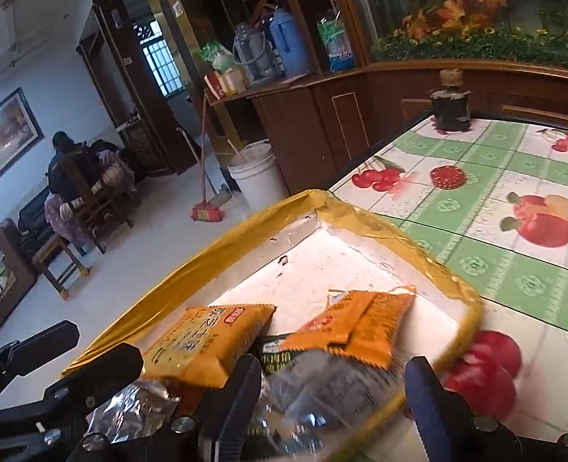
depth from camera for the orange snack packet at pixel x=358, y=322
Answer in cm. 17.3
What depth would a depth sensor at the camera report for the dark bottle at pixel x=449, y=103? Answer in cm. 39.7
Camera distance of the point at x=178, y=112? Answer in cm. 387.7
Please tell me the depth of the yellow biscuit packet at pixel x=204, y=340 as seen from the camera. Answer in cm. 19.9
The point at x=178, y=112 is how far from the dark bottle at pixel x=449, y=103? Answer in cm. 408.5
